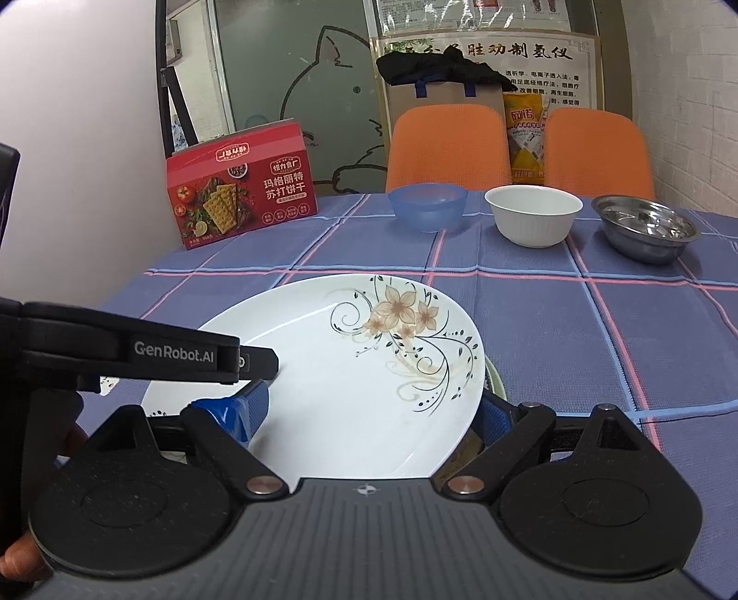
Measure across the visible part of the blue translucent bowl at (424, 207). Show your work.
Real span ≈ 8.7 cm
Opposite edges: (392, 207), (464, 207)
Apparent span = 464 - 392 = 72 px
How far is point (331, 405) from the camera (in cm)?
15.6
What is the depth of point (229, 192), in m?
0.486
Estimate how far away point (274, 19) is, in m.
1.205
